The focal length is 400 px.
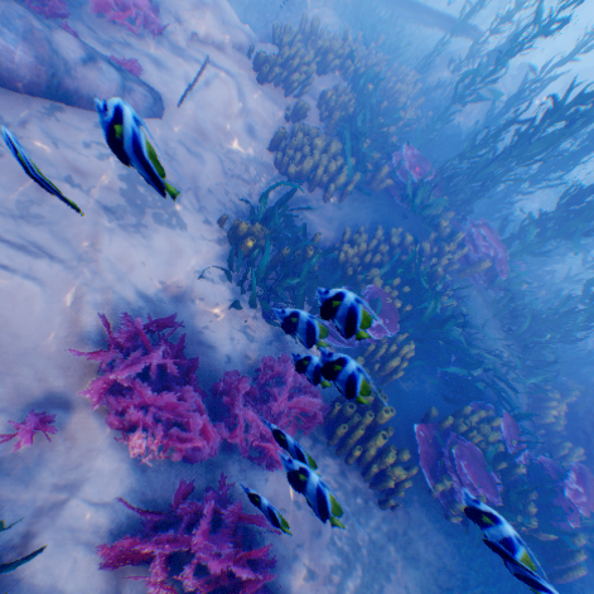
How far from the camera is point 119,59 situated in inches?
286

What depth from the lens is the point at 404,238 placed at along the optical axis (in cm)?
851

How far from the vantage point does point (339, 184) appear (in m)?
9.12

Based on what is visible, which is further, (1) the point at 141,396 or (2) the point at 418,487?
(2) the point at 418,487

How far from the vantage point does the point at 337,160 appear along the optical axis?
8496 millimetres

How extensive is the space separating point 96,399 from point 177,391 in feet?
2.95

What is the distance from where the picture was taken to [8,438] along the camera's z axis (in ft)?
11.9

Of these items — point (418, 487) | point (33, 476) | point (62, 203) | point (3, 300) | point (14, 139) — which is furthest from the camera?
point (418, 487)

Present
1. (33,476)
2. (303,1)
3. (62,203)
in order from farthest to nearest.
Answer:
(303,1), (62,203), (33,476)

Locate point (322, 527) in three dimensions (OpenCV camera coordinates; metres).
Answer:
(0.31, 2.89, 4.89)

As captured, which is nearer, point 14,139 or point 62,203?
point 14,139

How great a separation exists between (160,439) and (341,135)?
790cm

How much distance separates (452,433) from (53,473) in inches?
219

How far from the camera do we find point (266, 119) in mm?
8987

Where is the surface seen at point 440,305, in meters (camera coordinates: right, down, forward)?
(2.85, 0.21, 8.40)

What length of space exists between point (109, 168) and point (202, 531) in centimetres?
523

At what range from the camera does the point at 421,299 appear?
814 cm

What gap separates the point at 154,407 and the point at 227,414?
1167 millimetres

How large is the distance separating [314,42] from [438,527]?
37.7 ft

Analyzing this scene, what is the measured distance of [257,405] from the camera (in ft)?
17.3

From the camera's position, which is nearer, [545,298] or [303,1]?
[545,298]

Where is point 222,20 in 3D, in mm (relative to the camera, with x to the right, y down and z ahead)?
(-1676, -6024, 9212)

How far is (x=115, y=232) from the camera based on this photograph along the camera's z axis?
5615 mm
